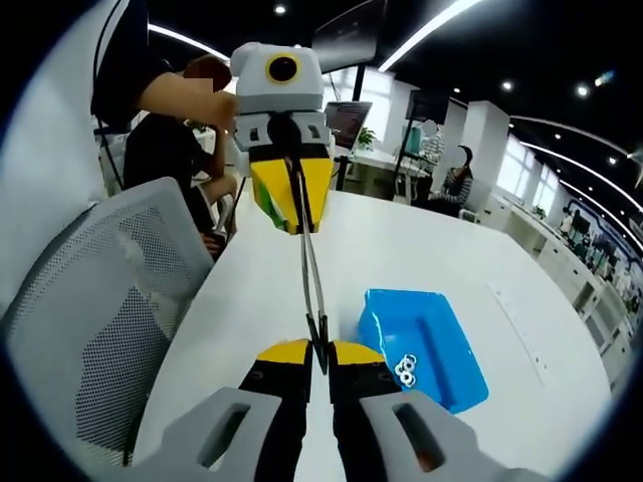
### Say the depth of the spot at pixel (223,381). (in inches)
6.5 in

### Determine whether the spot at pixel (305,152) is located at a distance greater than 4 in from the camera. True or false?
true

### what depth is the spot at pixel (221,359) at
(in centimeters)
18.4 cm

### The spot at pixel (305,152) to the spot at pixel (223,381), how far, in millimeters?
220 mm

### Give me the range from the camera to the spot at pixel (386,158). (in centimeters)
241.8 cm

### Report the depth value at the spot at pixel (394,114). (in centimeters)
361.5 cm

